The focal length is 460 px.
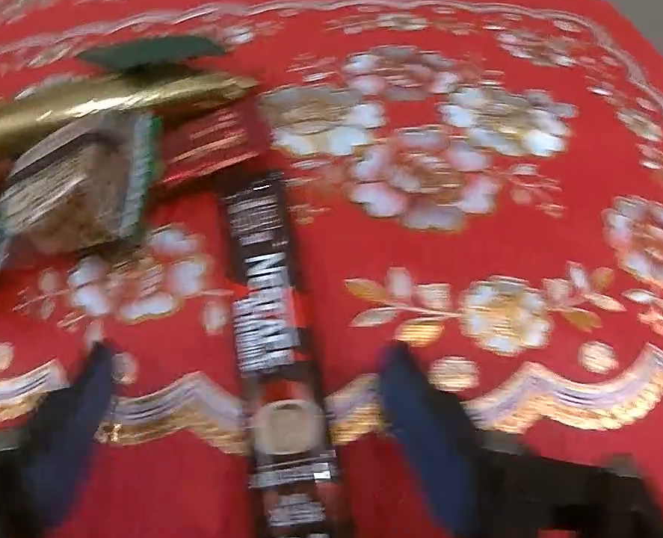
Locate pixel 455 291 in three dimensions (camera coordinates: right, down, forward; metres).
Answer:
(0.040, 0.008, 0.144)

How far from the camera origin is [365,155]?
0.590ft

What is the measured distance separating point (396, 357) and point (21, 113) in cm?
18.4

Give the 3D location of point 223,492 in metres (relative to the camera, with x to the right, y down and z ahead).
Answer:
(-0.026, 0.059, 0.108)

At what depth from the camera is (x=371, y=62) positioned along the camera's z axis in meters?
0.221

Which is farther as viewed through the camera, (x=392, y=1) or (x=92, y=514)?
(x=392, y=1)

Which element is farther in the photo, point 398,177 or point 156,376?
point 398,177

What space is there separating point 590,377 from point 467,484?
3.05 inches

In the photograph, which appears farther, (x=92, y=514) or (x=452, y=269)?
(x=452, y=269)

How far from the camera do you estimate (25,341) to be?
0.128 meters

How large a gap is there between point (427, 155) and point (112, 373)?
14.1 centimetres

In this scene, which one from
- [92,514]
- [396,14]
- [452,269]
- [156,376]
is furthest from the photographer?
[396,14]

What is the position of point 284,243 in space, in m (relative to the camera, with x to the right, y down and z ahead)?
(-0.015, -0.008, 0.145)

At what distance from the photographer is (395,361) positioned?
0.358ft

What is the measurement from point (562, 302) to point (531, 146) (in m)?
0.077

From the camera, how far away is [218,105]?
0.589ft

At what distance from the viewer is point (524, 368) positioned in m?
0.129

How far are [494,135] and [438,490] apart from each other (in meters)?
0.154

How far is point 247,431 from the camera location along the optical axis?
11.3 cm

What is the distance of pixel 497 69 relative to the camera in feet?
0.724

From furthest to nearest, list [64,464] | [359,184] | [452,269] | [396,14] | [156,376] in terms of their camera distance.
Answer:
1. [396,14]
2. [359,184]
3. [452,269]
4. [156,376]
5. [64,464]

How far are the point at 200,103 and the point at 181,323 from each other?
0.096m

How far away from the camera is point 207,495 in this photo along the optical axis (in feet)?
0.352
